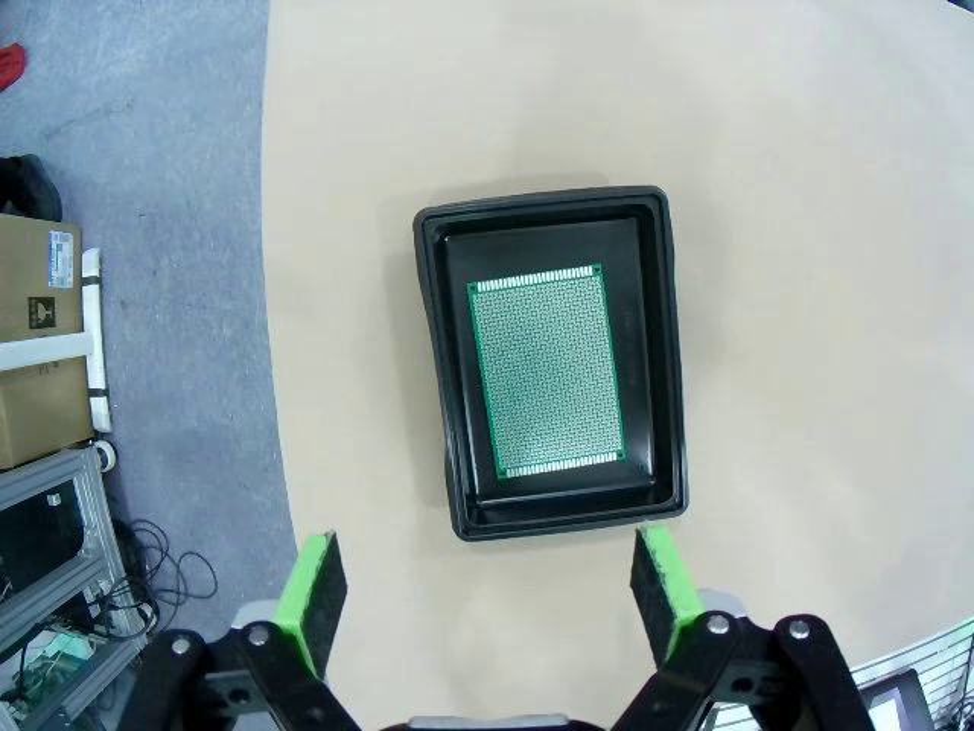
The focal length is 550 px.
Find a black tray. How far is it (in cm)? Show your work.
Location: (614, 229)
Opposite edges: (538, 194), (575, 529)
Span in the image = sqrt((575 - 538)**2 + (529 - 194)**2) = 337 px
True span ~ 19.1 cm
Distance = focal length * true span / span in the image = 550 * 19.1 / 337 = 31.2 cm
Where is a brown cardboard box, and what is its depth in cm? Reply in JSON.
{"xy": [46, 414], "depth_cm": 101.1}
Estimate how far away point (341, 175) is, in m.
0.312
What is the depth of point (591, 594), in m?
0.346
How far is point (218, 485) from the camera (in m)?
1.244
